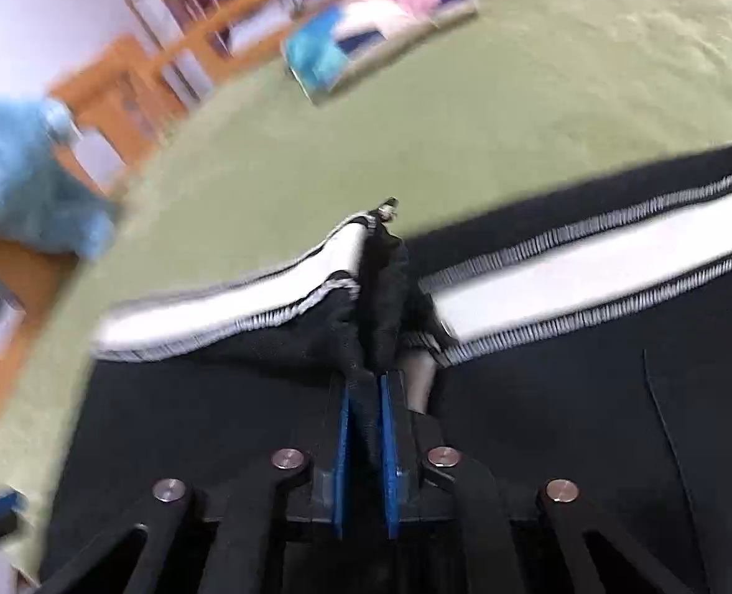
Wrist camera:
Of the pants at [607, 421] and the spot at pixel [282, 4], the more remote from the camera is the spot at pixel [282, 4].
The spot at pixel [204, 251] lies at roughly 0.366 m from the camera.
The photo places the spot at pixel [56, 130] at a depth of 0.455 m.
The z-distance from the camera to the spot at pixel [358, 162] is 0.337 m.
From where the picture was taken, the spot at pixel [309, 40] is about 0.516 m away.
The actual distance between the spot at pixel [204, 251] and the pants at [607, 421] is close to 0.368 m.
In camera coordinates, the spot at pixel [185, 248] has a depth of 0.399 m.
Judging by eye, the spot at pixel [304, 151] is 0.411 m from the camera.
